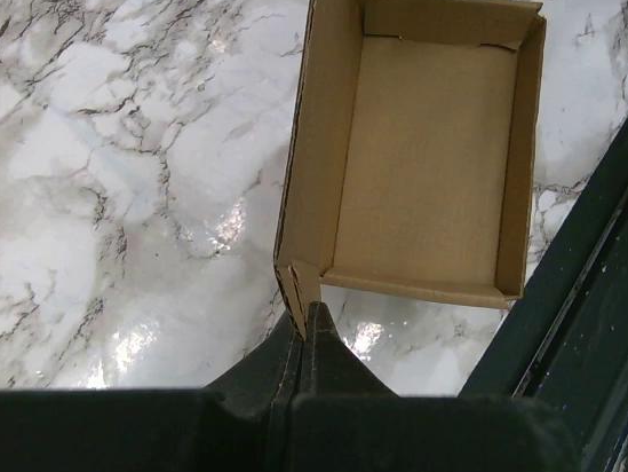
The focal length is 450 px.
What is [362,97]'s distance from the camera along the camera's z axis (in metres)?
0.23

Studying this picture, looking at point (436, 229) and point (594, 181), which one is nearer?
point (436, 229)

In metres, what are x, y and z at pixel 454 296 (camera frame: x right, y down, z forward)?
(0.060, 0.026, 0.188)

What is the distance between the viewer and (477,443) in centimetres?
3.0

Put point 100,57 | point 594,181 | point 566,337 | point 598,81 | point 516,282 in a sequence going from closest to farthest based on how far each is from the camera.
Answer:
point 516,282
point 100,57
point 566,337
point 594,181
point 598,81

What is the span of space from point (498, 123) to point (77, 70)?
0.21 meters

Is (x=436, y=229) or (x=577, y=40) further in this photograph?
(x=577, y=40)

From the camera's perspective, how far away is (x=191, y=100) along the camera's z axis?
0.24 metres

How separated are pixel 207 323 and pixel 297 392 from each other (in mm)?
150

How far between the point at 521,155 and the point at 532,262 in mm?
90

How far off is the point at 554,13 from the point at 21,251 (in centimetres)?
36.9

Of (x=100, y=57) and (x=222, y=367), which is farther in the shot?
(x=100, y=57)

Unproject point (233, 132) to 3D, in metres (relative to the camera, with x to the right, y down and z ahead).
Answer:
(-0.043, -0.056, 0.245)

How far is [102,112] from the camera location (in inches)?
9.15

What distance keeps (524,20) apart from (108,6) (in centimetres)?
21.2

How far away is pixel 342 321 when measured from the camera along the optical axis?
232 mm

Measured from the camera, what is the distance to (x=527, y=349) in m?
0.25

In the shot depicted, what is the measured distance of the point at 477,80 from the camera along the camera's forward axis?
0.729 ft

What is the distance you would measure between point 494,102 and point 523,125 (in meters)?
0.02

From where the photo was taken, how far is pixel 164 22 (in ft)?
0.83

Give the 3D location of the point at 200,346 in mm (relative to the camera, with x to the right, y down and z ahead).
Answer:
(-54, 53, 214)

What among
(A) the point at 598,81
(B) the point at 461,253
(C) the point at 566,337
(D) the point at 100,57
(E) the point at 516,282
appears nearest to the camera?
(E) the point at 516,282

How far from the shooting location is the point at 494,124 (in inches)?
8.56
